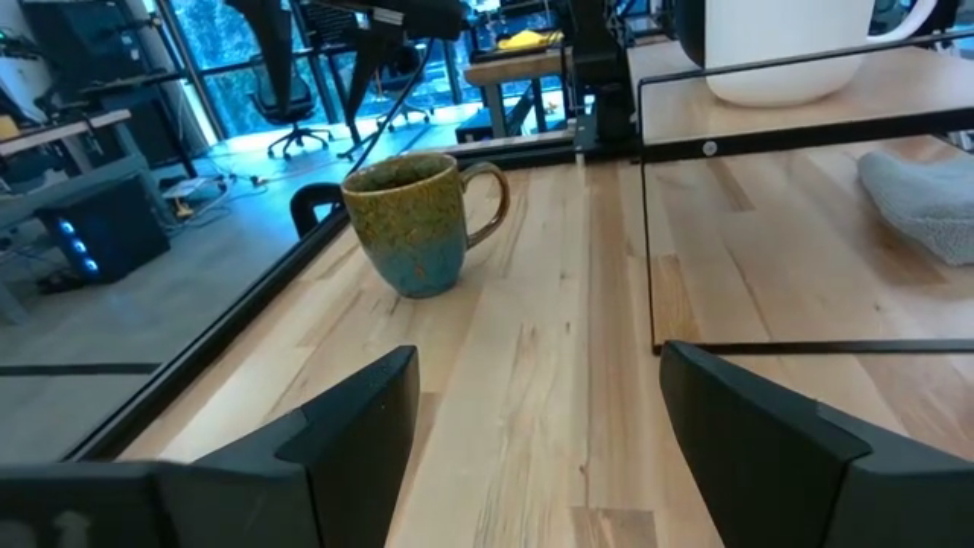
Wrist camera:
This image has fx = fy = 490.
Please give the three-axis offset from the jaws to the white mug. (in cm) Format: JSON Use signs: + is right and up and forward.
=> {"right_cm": 14.0, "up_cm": 9.4, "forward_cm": 21.2}
